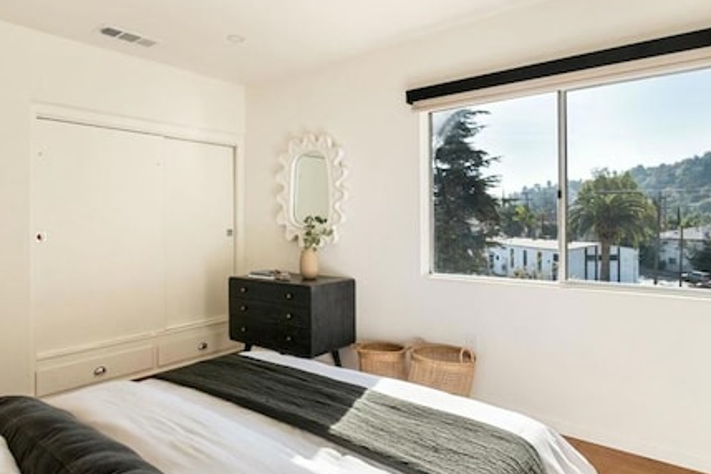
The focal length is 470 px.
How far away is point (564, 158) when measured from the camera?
2767 millimetres

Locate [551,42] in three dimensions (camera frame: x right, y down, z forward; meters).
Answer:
(1.13, -1.13, 2.71)

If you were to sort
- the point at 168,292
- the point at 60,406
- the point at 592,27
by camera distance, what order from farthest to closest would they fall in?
the point at 168,292 → the point at 592,27 → the point at 60,406

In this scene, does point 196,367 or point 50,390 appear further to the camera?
point 50,390

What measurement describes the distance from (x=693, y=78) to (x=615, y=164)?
0.54m

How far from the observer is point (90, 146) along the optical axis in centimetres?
335

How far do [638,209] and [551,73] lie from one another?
2.93ft

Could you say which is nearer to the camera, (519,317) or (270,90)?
(519,317)

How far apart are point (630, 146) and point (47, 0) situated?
334 centimetres

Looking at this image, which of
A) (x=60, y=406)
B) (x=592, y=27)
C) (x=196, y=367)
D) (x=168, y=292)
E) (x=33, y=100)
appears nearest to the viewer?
(x=60, y=406)

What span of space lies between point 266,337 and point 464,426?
2209 mm

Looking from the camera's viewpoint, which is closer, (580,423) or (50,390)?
(580,423)

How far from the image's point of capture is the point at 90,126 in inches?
132

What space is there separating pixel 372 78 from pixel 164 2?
1.46 meters

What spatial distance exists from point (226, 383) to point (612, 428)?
207cm

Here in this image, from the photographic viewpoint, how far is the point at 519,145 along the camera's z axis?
2960mm

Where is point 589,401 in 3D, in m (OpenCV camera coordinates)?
(1.29, 0.91, 2.63)

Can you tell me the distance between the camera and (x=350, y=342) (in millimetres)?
3503

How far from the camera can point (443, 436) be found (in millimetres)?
1431

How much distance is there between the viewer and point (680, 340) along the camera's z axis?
236cm

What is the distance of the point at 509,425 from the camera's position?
1539 millimetres

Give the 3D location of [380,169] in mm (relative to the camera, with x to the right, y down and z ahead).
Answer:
(182, -490, 3424)

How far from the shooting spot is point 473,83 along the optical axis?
2934 millimetres
